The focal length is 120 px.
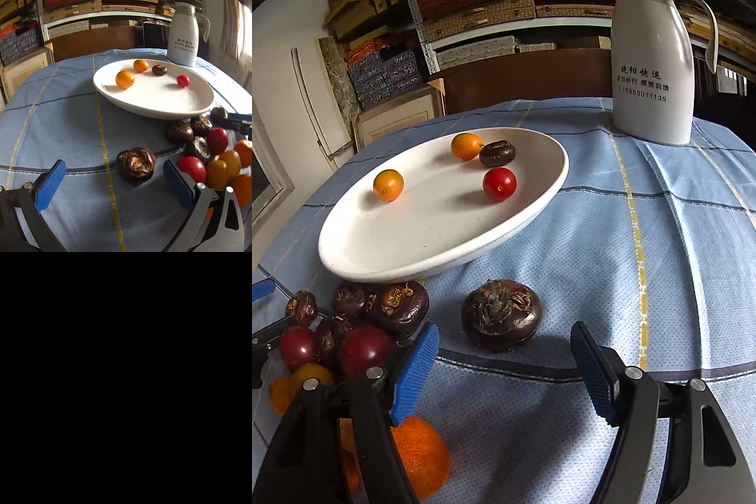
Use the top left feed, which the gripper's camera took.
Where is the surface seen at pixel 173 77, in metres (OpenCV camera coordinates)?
(0.131, -0.130, 0.289)

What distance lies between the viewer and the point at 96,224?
0.086 metres

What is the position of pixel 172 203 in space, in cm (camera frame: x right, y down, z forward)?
(5.2, 8.2, 10.2)

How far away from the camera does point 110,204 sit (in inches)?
4.05

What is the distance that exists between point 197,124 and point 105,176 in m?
0.146

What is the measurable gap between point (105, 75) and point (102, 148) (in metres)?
0.173

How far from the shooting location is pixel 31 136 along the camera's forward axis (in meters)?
0.157

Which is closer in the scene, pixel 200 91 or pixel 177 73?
pixel 200 91

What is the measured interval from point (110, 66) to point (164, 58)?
12.74 inches

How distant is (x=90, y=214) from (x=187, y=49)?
0.555m

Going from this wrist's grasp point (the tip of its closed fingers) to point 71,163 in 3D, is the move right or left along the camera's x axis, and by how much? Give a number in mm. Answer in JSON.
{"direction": "left", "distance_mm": 55}

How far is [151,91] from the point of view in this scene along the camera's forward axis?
232 mm

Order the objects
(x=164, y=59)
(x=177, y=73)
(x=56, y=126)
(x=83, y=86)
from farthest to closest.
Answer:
(x=164, y=59)
(x=177, y=73)
(x=83, y=86)
(x=56, y=126)

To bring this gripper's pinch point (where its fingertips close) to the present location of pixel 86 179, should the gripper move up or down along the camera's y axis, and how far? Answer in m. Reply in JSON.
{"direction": "down", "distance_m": 0.024}

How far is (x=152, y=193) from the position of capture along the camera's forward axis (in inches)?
4.39

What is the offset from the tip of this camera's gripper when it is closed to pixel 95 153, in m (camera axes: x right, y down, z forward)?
(-0.025, -0.002, 0.015)

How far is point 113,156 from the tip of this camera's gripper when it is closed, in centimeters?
1.3

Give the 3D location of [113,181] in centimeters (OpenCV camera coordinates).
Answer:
(-1.3, 6.1, 12.1)

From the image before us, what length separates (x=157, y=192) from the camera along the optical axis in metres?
0.112

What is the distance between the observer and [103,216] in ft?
0.305

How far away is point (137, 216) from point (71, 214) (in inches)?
2.69

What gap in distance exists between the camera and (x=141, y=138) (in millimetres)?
162

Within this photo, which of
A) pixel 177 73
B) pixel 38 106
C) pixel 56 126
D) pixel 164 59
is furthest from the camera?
pixel 164 59

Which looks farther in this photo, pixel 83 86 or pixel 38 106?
pixel 83 86

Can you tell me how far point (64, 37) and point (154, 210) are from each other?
123.7 cm

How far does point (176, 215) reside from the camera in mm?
92
